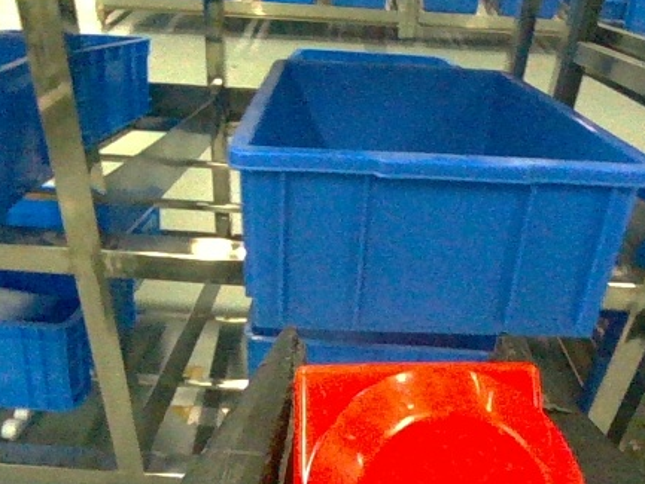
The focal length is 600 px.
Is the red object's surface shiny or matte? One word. Shiny
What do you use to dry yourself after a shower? A towel
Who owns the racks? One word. Unknown
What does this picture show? Blue plastic bins sit on metal racks, with a bright red object between dark gripper fingers in the foreground.
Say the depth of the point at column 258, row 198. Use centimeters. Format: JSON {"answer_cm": 47.5}
